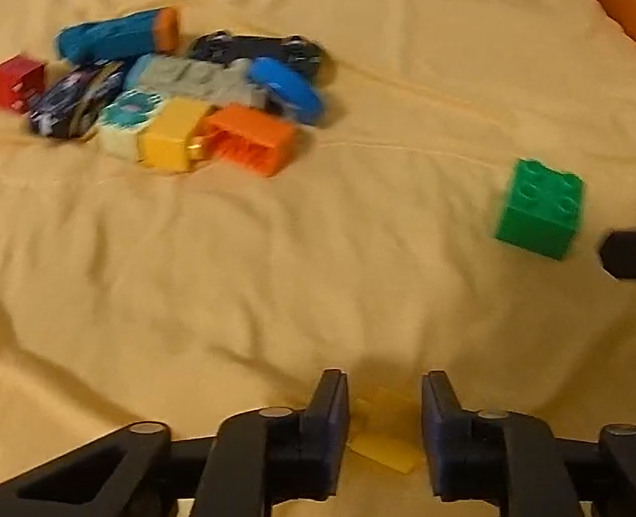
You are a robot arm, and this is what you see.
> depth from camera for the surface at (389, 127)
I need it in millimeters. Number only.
270
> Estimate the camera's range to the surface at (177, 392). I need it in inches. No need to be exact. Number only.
7
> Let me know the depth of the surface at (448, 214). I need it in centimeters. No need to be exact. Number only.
24
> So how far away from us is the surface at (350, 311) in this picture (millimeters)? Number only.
202
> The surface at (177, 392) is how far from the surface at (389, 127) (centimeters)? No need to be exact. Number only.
16
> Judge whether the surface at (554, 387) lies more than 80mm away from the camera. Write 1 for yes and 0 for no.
1
